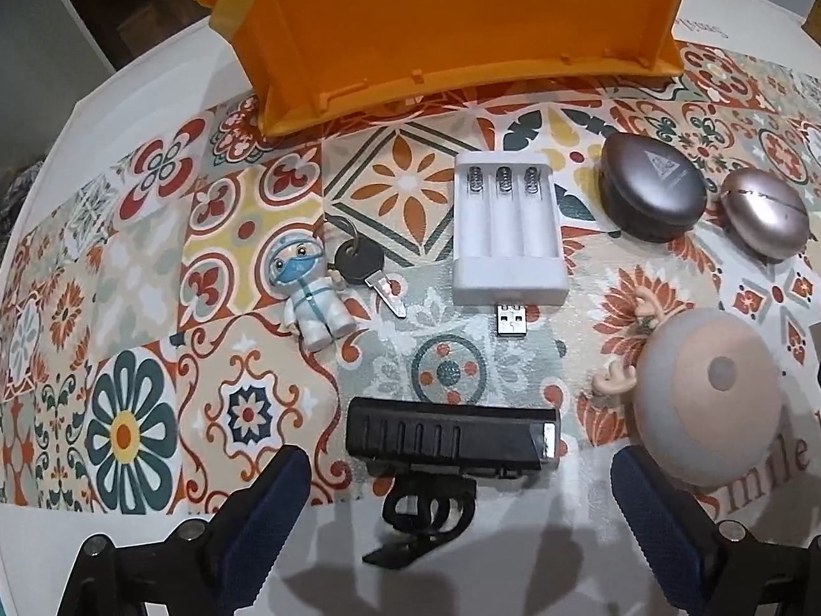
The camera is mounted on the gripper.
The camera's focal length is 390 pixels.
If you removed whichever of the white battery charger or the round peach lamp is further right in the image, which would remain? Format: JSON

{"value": "the white battery charger"}

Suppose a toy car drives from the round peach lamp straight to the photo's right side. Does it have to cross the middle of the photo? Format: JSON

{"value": "no"}

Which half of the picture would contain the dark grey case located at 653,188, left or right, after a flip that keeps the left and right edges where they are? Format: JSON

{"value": "right"}

